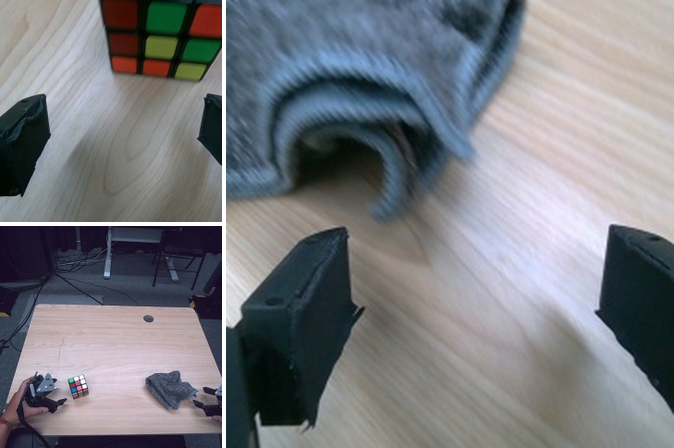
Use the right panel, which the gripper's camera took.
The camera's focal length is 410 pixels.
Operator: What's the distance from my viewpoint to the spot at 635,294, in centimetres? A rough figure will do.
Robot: Depth: 8 centimetres.
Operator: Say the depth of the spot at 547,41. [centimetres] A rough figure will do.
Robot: About 18 centimetres.
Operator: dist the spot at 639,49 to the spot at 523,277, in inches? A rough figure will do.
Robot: About 5 inches.
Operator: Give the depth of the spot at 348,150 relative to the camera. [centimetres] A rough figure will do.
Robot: The camera is 14 centimetres from the spot at 348,150.
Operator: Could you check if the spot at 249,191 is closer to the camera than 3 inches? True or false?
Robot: False
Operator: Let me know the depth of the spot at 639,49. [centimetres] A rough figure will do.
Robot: About 18 centimetres from the camera.
